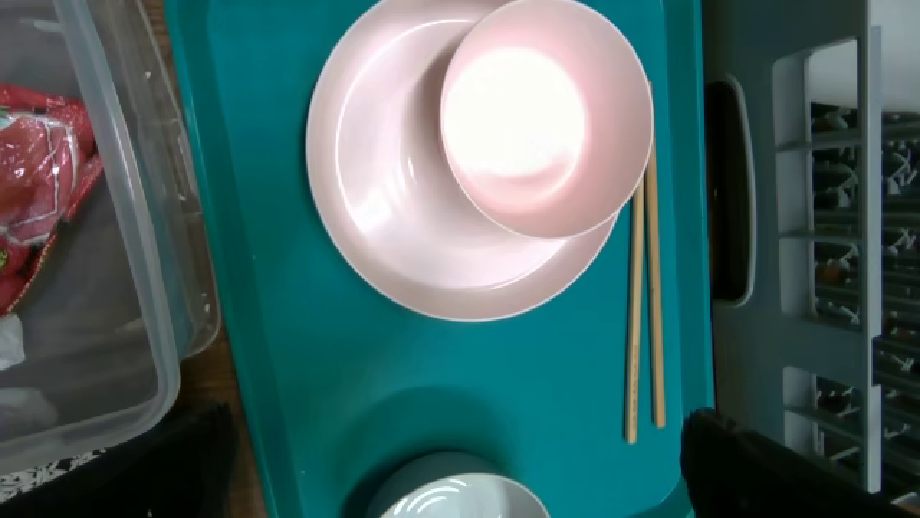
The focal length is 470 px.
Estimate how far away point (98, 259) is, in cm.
22.9
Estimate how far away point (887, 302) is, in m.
0.36
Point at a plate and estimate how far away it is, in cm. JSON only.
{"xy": [467, 272], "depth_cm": 27.8}
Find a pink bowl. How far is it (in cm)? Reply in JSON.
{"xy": [548, 120], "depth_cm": 28.0}
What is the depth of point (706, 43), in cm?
30.2
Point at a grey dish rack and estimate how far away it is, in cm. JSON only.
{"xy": [812, 163], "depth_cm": 26.8}
